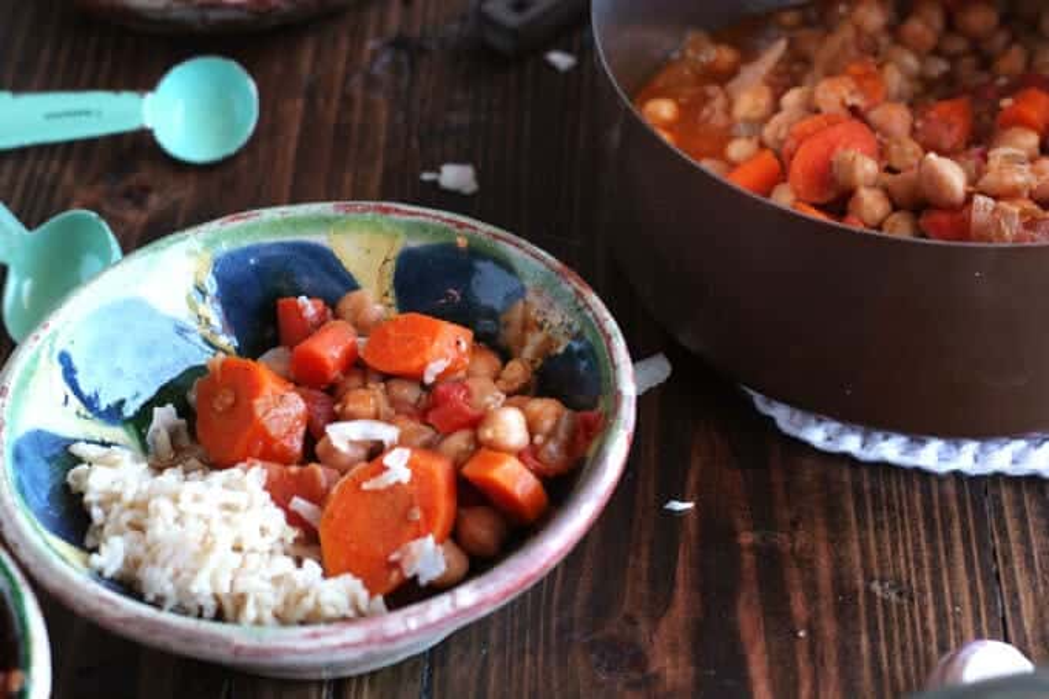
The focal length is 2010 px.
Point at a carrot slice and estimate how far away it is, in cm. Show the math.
Location: (386, 519)
Opposite edges: (324, 568), (451, 465)
Span in the image = sqrt((451 - 324)**2 + (568 - 465)**2) = 164 px
Actual span ~ 3.6 cm
Depth = focal length * actual span / span in the image = 2010 * 3.6 / 164 = 44.1 cm
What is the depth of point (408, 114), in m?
0.62
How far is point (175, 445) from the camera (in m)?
0.47
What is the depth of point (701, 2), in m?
0.59
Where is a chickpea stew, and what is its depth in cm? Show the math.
Location: (392, 435)
Opposite edges: (198, 395), (571, 469)
Span in the image = sqrt((571 - 198)**2 + (469 - 395)**2) = 380 px
Actual span ~ 8.7 cm
Depth = focal length * actual span / span in the image = 2010 * 8.7 / 380 = 46.0 cm
